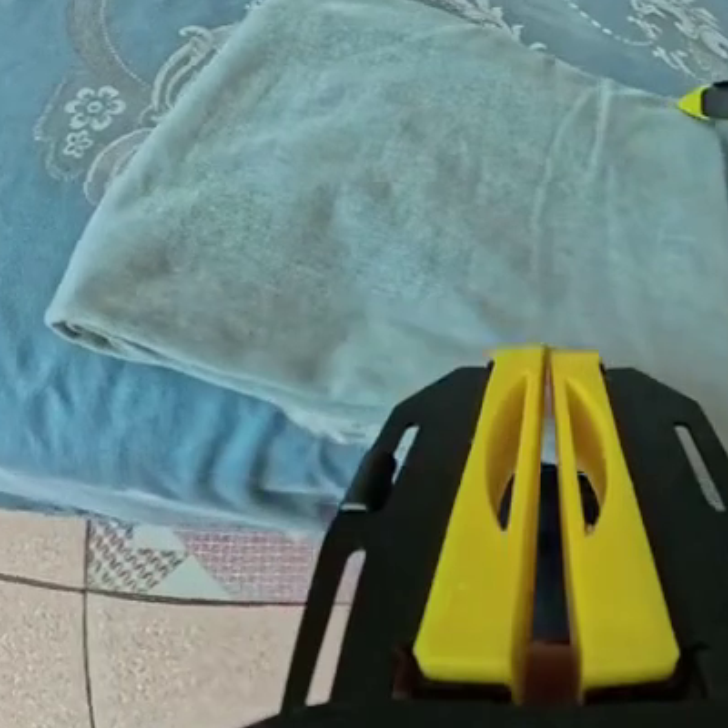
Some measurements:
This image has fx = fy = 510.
Quick one: the point at [676, 148] or the point at [283, 48], which is farther out from the camera?
=> The point at [676, 148] is more distant.
How far from the camera would you say the point at [272, 401] is in m?
=> The camera is 0.259 m from the point at [272, 401].
Measure the point at [676, 148] to the point at [272, 401], straight line. Answer in m.
=> Somewhere around 0.400 m.
Hey, which is nearer the camera, the point at [619, 590] or the point at [619, 315]?
=> The point at [619, 590], by the look of it.
Tell me whether the point at [299, 377] is closer to the camera than the point at [659, 70].
=> Yes.
